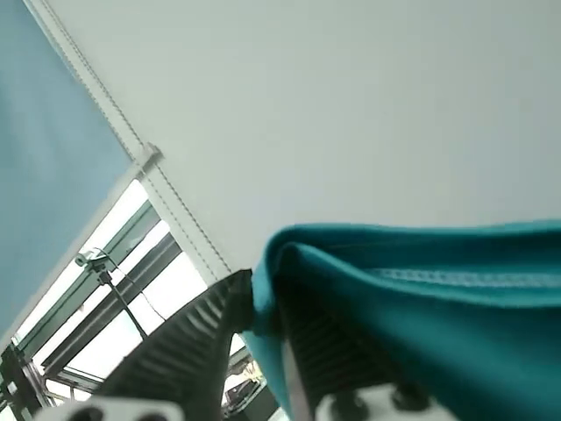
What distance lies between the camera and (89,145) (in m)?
0.77

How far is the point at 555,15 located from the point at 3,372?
5.088 feet

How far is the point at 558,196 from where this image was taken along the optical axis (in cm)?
40.0

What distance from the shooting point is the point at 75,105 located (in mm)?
775

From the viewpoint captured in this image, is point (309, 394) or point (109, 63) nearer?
point (309, 394)

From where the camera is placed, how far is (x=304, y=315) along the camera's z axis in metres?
0.11

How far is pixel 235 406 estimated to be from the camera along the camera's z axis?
70.3 cm

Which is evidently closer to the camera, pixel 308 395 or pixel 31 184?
pixel 308 395

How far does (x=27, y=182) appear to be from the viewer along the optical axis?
88.3 centimetres

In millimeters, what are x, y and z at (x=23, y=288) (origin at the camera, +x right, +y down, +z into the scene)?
(-598, 181, 927)

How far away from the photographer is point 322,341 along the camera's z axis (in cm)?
9.9

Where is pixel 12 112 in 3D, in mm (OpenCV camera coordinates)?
(-592, -220, 880)

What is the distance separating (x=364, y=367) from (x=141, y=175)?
624 mm

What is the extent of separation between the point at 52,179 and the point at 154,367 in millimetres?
884

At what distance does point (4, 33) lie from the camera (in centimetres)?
85.4

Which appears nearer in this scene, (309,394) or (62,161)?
(309,394)

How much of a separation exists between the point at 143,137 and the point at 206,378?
629mm

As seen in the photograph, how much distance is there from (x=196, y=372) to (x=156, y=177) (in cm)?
58.8

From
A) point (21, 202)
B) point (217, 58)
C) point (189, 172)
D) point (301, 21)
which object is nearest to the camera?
point (301, 21)

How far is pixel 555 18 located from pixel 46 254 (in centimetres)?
96.3

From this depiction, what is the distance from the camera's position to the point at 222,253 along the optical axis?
60.9cm

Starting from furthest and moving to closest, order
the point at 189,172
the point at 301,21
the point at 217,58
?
the point at 189,172
the point at 217,58
the point at 301,21

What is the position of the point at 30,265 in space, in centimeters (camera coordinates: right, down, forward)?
(-56.8, 12.3, 90.6)
